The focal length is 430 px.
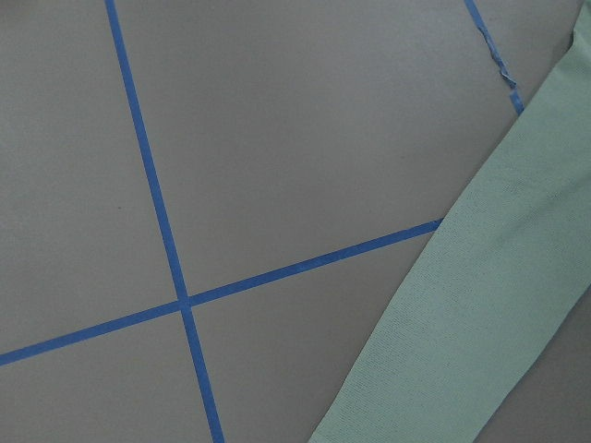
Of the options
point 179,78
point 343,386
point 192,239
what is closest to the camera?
point 343,386

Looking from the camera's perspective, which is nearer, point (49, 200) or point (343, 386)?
point (343, 386)

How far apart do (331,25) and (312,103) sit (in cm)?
10.1

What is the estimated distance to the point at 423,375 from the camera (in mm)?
405

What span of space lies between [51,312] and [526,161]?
50.5 centimetres

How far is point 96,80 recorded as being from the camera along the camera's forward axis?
0.469 m

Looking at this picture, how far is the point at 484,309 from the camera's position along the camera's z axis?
41.9 cm

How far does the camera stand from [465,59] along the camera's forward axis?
0.483 metres

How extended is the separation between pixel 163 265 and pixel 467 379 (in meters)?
0.312

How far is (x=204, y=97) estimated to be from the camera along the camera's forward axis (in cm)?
46.7

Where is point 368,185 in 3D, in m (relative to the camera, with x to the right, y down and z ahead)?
(0.076, -0.040, 0.447)

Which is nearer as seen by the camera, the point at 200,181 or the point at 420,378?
the point at 420,378

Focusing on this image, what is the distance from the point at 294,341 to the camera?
411mm

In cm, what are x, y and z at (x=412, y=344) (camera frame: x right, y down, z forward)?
(11.1, 11.5, 41.1)

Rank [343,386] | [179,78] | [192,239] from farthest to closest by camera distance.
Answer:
[179,78] > [192,239] > [343,386]

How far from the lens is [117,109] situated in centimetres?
46.2

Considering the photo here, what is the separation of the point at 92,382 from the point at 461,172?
16.49 inches

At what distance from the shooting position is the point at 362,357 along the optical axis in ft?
1.336

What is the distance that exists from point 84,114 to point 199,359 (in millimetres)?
285

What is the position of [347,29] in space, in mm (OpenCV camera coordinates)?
(59, -221, 489)

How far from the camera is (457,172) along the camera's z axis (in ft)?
1.484

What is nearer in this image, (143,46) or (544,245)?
(544,245)

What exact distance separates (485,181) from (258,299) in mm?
264
